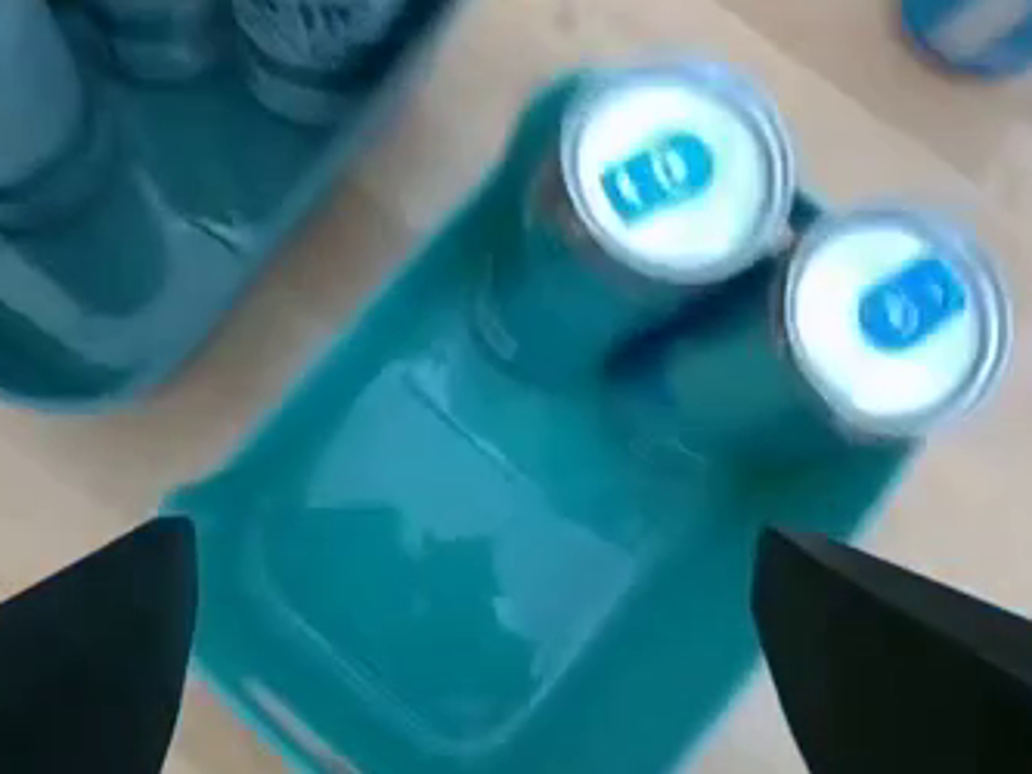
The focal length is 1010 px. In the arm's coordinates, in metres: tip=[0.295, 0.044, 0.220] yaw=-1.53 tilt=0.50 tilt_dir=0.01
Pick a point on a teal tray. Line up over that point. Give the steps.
Teal tray: pixel (444, 592)
Spot straight below the gripper: (404, 529)
Offset right in the picture ≈ 0.014 m
Offset up in the picture ≈ -0.021 m
Picture right, in the arm's axes = (cos(yaw), sin(yaw)) = (cos(-1.53), sin(-1.53)) = (0.041, -0.999)
Picture up, in the arm's axes = (-sin(yaw), cos(yaw)) = (0.999, 0.041)
Move = offset right × picture right + offset up × picture up = 0.014 × (0.041, -0.999) + (-0.021) × (0.999, 0.041) = (-0.020, -0.015) m
New position = tip + move = (0.295, 0.044) + (-0.020, -0.015) = (0.275, 0.029) m
Length of the move = √((-0.020)² + (-0.015)²) = 0.025 m
Lined up already (within 0.02 m)? 0.025 ≥ 0.02, so no
